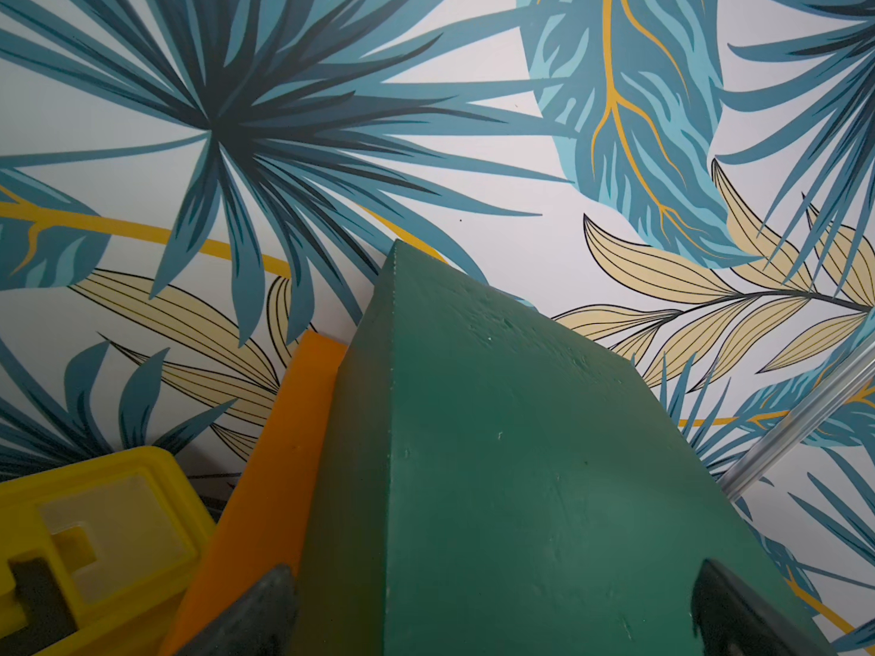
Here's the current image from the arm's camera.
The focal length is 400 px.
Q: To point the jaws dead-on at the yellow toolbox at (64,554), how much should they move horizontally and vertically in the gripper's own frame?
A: 32.3 cm to the left / 17.5 cm down
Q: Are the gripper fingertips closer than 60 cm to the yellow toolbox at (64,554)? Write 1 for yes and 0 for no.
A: 1
